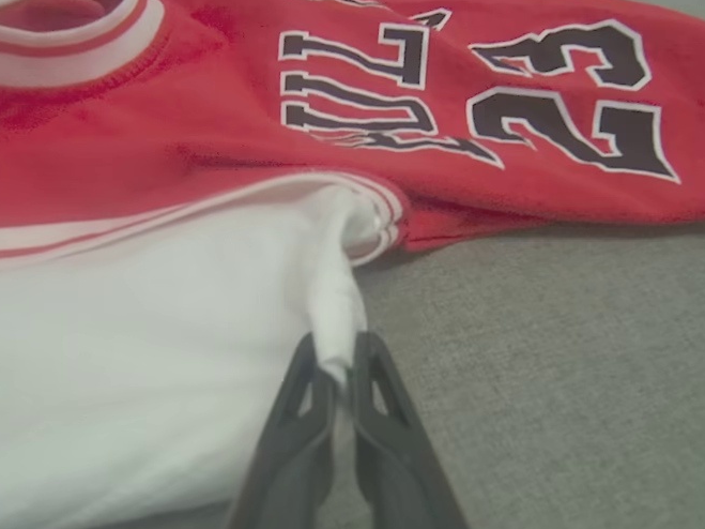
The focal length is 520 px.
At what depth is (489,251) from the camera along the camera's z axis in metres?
0.175

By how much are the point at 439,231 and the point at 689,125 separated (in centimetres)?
12.5

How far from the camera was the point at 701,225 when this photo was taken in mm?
210

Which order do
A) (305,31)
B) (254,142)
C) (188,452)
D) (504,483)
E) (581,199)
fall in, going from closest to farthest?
(188,452), (504,483), (254,142), (581,199), (305,31)

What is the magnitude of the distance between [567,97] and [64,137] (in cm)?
18.2

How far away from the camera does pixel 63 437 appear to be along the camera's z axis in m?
0.101

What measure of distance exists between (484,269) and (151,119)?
116mm

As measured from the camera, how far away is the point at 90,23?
0.182m

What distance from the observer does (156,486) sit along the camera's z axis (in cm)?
10.0

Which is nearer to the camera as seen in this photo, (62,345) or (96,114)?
(62,345)

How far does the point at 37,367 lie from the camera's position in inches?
4.41

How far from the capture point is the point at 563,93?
8.44 inches

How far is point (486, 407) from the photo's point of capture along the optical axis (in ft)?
0.448

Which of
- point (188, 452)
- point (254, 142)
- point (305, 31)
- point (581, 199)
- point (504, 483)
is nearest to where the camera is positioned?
point (188, 452)

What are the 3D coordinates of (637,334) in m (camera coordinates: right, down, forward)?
(0.090, 0.022, 0.165)

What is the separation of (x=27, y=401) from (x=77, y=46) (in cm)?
11.9

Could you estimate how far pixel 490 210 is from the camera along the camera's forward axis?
0.576ft

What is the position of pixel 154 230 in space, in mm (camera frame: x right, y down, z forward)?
(-52, -9, 140)

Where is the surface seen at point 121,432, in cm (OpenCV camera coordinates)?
(-4.7, 3.4, 10.4)

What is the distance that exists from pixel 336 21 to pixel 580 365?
0.160m

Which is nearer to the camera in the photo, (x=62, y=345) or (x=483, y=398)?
(x=62, y=345)

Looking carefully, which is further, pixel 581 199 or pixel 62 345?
pixel 581 199
